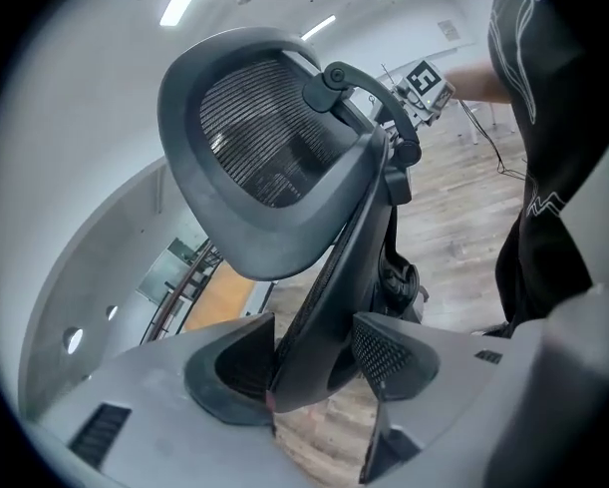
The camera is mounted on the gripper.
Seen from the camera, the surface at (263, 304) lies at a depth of 1.846 m.
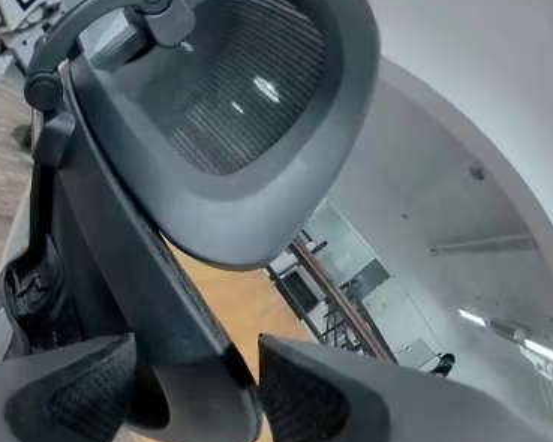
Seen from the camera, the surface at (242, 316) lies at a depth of 0.722 m.
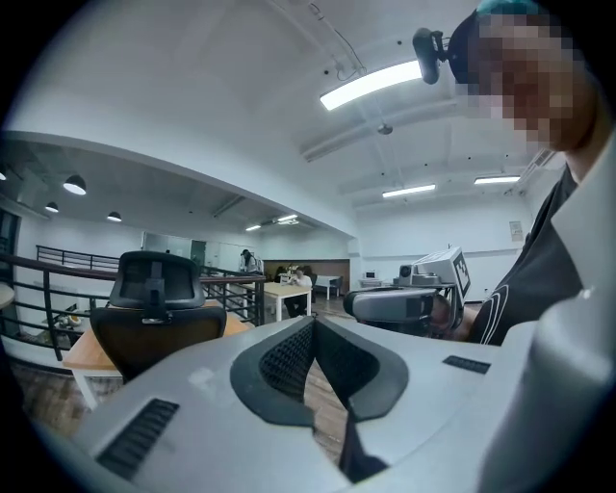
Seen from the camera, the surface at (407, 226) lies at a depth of 3.743 m.
